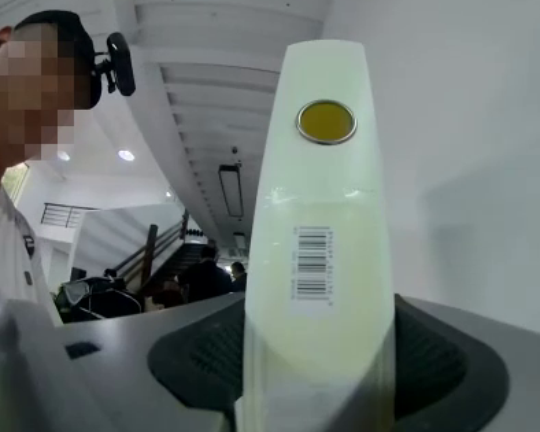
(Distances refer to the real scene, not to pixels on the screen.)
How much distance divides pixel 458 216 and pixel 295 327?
0.292 metres

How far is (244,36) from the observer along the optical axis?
1121 millimetres

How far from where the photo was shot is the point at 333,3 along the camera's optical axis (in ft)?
2.536

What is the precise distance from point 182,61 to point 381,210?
1.580 metres

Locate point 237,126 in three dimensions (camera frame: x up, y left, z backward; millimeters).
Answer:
(870, 347, -1988)

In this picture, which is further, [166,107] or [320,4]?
[166,107]

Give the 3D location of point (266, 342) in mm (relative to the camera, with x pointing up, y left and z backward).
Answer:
(-51, 3, -80)

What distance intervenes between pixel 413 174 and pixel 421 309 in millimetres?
341

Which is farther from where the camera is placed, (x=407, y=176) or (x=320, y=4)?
(x=320, y=4)

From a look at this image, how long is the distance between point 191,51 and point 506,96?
153.1 cm

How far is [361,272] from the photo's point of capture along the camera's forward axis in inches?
3.06

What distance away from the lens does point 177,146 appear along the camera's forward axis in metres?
2.195

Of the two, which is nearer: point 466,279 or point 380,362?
point 380,362

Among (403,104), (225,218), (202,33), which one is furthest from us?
(225,218)

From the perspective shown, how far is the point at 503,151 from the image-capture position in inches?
5.38

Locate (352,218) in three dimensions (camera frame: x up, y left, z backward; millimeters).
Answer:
(-2, -36, -85)

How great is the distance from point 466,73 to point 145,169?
18.372 ft

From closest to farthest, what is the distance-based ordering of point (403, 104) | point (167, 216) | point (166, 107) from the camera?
point (403, 104)
point (166, 107)
point (167, 216)

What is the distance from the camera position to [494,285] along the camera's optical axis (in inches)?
6.09

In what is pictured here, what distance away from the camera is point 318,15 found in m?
0.931

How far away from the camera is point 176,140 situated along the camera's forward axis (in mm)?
2124

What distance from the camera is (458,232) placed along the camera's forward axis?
8.49 inches

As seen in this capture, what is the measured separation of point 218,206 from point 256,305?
3.844m
